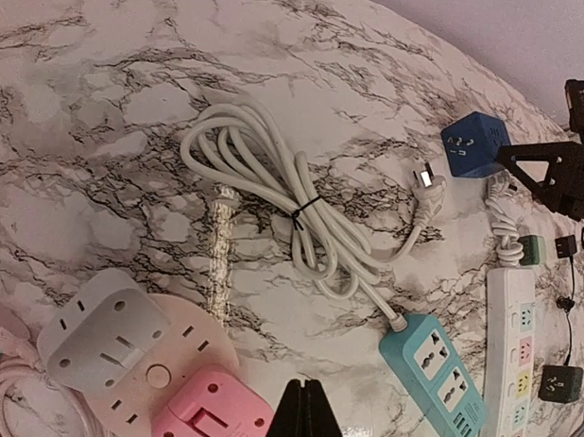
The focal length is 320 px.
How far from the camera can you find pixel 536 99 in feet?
1.674

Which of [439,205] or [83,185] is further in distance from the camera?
[439,205]

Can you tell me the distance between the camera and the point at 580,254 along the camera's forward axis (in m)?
0.469

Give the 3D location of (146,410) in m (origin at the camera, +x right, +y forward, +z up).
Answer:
(-0.087, 0.152, -0.112)

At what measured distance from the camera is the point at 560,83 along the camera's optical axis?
0.443m

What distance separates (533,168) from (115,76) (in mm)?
596

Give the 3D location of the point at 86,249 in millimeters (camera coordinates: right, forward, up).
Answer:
(-140, 185, -20)

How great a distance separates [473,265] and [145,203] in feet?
1.088

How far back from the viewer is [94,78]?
20.9 centimetres

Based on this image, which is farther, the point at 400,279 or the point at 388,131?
the point at 388,131

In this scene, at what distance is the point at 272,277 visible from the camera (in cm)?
23.0

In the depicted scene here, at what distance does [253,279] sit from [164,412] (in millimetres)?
111

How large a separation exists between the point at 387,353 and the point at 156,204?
215 millimetres

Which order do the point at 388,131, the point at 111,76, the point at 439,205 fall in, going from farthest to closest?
the point at 388,131
the point at 439,205
the point at 111,76

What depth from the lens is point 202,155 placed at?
0.757 feet

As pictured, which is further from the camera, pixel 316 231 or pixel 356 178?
pixel 356 178

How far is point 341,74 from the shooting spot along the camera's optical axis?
0.301m

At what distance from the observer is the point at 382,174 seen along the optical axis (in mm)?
290

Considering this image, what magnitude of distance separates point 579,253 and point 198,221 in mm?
707

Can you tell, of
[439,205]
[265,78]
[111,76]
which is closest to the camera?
[111,76]

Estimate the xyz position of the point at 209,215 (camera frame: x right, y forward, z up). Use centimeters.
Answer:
(-5.9, 22.3, 0.2)

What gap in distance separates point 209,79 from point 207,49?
0.115 ft

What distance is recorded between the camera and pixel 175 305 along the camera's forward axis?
0.174 m
